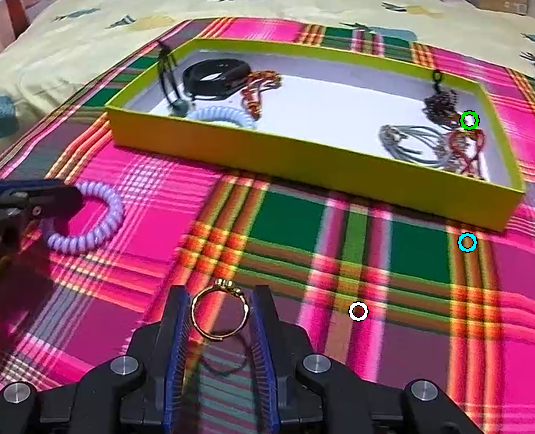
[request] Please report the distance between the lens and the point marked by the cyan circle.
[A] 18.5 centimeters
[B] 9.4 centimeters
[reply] [A] 18.5 centimeters
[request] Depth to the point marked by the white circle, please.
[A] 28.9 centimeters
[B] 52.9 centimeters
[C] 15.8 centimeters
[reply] [C] 15.8 centimeters
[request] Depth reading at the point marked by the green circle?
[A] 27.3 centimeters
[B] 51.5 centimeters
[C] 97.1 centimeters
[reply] [A] 27.3 centimeters
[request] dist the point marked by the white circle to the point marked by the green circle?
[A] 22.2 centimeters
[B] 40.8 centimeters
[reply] [A] 22.2 centimeters
